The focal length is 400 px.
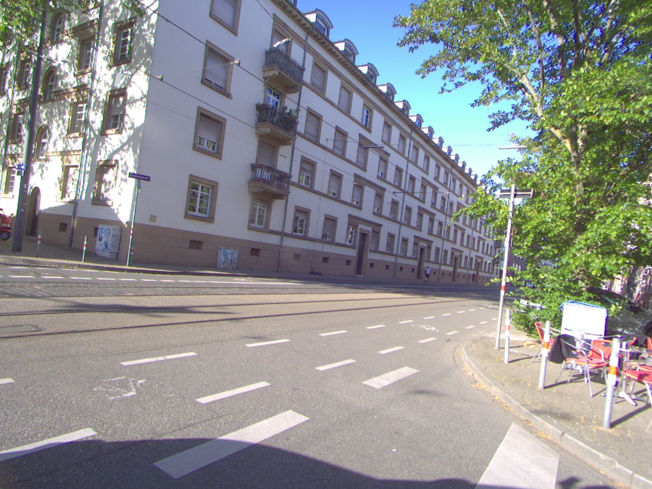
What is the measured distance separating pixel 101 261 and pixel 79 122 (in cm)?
919

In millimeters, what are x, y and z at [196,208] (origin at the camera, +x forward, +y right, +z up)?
(20383, -6449, 1709)

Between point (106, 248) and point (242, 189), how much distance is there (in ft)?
24.8

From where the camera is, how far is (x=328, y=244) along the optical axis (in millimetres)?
30104

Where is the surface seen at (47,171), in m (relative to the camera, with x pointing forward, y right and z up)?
(22.16, -14.90, 3.75)

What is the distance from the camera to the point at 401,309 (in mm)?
14335

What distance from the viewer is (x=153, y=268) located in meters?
17.0

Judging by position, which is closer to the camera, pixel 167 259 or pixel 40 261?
pixel 40 261

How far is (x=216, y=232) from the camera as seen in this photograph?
21222mm

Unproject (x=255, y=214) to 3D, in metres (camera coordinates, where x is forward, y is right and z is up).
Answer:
(24.26, -4.19, 1.73)

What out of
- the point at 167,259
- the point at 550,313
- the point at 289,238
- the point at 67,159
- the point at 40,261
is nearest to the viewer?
the point at 550,313

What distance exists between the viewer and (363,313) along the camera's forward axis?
12127 millimetres

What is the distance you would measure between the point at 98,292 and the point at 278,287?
818 cm

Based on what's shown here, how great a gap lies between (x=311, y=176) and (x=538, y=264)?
19.8 metres

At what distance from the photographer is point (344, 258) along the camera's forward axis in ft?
106

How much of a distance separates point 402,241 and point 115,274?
31736 millimetres

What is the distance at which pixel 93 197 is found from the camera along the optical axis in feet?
63.3

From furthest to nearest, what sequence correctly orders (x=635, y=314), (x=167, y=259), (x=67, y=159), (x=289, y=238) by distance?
(x=289, y=238), (x=67, y=159), (x=167, y=259), (x=635, y=314)

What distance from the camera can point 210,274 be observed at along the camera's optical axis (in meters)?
18.6

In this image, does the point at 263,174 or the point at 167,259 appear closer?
the point at 167,259

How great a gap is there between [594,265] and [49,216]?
24.2 m

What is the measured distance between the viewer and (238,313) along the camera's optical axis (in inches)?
361

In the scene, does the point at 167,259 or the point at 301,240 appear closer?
the point at 167,259
